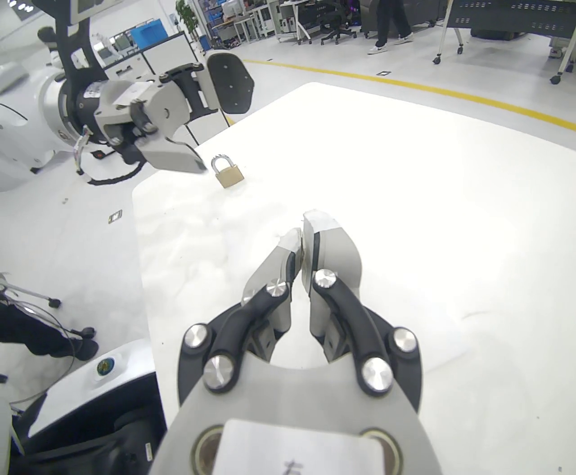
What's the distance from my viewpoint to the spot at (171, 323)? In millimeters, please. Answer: Approx. 271 millimeters.
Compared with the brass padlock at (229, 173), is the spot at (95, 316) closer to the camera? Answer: No.
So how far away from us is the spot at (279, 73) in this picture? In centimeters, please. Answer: Approx. 339.9 centimeters.
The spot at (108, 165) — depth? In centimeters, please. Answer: Approx. 267.9 centimeters.
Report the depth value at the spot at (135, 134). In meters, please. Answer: Approx. 0.176 meters.
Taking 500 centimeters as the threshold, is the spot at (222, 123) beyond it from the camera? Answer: No.
